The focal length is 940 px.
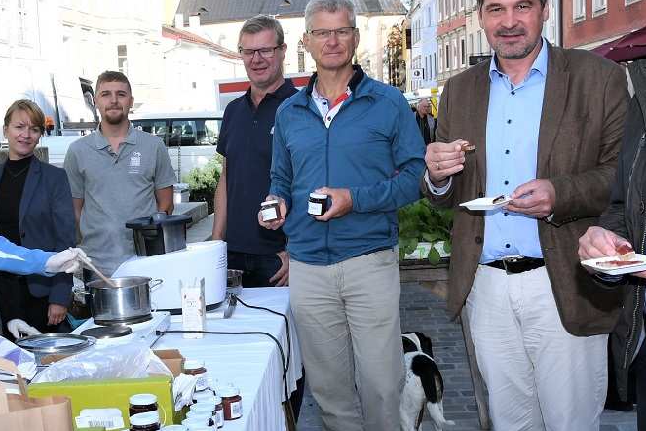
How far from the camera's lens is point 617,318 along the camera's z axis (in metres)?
2.93

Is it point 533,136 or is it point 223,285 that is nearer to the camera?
point 533,136

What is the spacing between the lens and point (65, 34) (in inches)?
1464

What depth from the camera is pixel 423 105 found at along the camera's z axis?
1422cm

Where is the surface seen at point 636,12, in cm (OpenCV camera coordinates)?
(685, -446, 2208)

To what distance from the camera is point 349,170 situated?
3.89m

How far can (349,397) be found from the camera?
13.3 feet

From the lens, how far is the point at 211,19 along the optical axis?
69.9 m

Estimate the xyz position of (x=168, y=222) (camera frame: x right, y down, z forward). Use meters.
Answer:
(-0.70, 0.03, 4.18)

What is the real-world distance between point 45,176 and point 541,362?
2960 mm

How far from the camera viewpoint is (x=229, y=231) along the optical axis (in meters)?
4.96

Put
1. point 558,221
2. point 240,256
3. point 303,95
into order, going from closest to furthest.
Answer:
point 558,221 < point 303,95 < point 240,256

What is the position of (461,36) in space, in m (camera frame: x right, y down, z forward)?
(6.00, -7.87, 43.09)

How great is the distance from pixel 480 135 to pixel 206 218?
10.1m

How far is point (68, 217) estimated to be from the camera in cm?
499

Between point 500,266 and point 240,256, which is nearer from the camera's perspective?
point 500,266

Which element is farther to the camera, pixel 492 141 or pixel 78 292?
pixel 78 292

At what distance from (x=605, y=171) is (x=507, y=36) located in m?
0.55

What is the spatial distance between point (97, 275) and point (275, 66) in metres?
1.66

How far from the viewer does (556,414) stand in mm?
3272

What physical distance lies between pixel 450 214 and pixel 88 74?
3578cm

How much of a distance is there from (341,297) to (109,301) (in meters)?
0.96

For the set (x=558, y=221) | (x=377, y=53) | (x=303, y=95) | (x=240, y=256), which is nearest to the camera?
(x=558, y=221)
